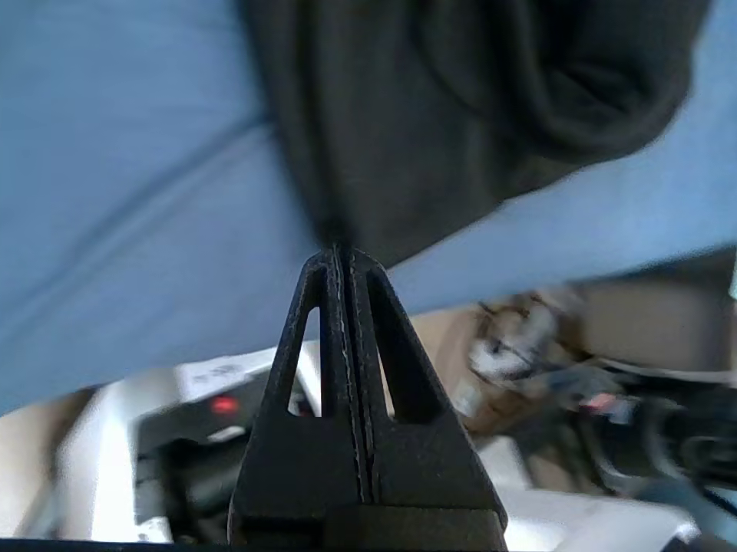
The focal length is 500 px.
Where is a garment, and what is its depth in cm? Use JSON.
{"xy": [457, 100], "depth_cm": 41.5}
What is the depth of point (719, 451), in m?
0.474
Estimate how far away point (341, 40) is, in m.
0.352
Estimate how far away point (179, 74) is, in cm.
32.1
